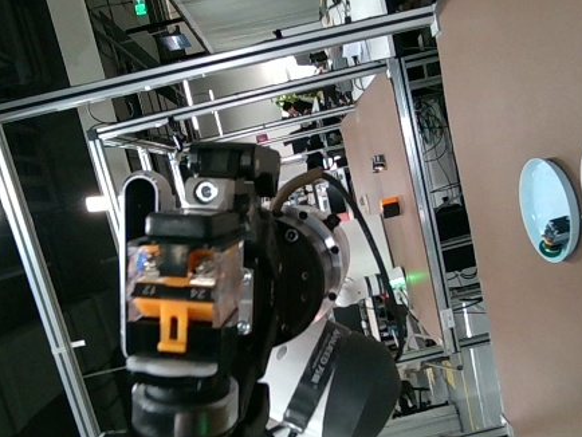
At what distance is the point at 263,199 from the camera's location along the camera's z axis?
30.6cm

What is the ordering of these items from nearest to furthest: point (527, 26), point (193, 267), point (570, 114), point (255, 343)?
point (193, 267) → point (255, 343) → point (570, 114) → point (527, 26)

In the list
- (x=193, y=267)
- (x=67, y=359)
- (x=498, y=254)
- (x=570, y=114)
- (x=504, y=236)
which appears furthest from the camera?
(x=67, y=359)

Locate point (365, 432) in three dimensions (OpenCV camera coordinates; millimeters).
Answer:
(61, 176, 412)

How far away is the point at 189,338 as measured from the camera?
0.706 feet

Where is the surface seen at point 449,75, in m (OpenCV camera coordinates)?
(0.409, -0.366, 1.340)

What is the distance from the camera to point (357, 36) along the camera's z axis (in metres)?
1.357

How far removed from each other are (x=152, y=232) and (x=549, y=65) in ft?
2.615

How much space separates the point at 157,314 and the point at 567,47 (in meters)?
0.766

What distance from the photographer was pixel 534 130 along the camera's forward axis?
913mm

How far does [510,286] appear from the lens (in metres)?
1.195

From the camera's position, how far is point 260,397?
0.288 metres

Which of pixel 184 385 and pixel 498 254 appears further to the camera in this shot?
pixel 498 254

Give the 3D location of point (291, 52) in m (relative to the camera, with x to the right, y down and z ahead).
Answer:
(0.004, -0.420, 1.361)

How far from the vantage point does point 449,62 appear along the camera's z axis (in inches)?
51.43

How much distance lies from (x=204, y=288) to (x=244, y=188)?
6.9 cm

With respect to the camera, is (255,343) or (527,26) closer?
(255,343)

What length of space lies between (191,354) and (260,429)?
0.094 meters

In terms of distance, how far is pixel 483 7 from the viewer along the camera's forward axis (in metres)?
1.037

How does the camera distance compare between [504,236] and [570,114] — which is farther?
[504,236]

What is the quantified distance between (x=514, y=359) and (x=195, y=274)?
1259mm

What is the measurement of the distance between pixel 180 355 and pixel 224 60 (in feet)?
4.079

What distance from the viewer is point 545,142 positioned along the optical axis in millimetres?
880
